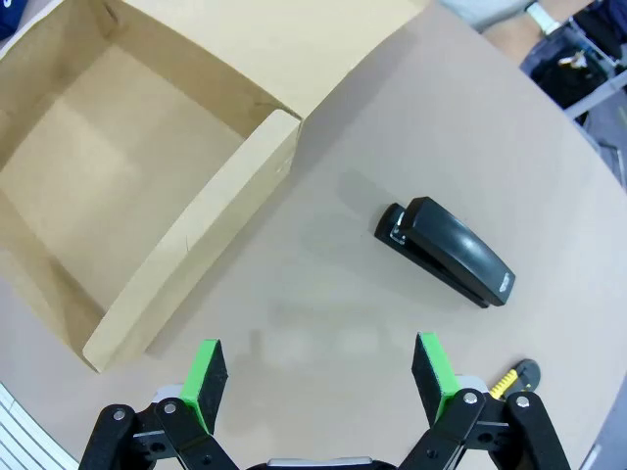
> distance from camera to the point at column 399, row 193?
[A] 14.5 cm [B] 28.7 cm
B
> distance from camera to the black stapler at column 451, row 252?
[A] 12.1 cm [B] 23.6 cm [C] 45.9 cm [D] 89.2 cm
B
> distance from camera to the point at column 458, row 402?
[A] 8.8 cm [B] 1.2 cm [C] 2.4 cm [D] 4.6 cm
A
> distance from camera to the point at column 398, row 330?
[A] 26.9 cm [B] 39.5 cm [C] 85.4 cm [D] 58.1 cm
A
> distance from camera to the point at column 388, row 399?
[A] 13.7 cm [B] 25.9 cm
B
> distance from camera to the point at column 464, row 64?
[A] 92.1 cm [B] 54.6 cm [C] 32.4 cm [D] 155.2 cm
C
